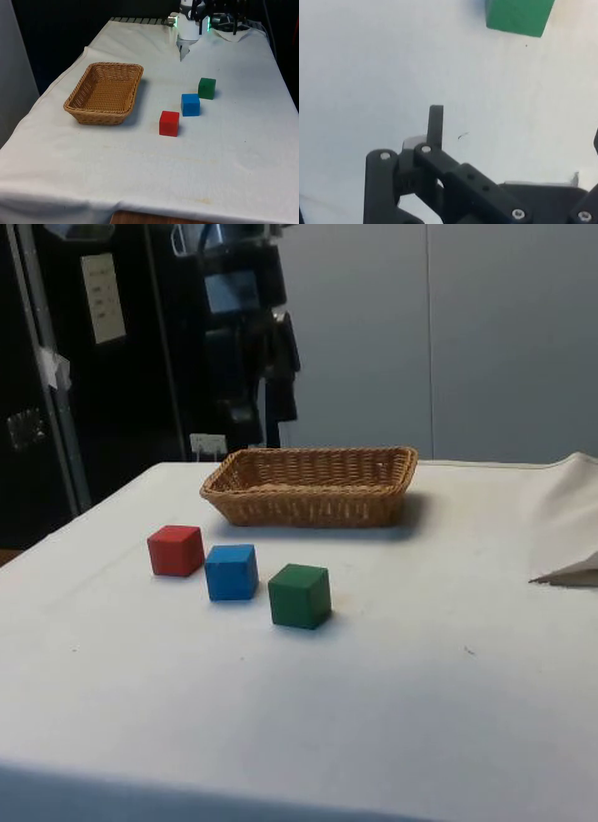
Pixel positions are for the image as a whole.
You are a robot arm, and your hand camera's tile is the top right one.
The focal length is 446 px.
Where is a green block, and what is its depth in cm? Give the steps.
Pixel: (520, 13)
Opposite edges: (485, 15), (548, 15)
Size in pixels = 548 - 485 = 63 px
Physical size: about 5.3 cm
Depth = focal length * physical size / size in pixels = 446 * 5.3 / 63 = 37.5 cm
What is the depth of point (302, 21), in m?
0.44
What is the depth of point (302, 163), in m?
0.58
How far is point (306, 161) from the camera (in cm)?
57.8
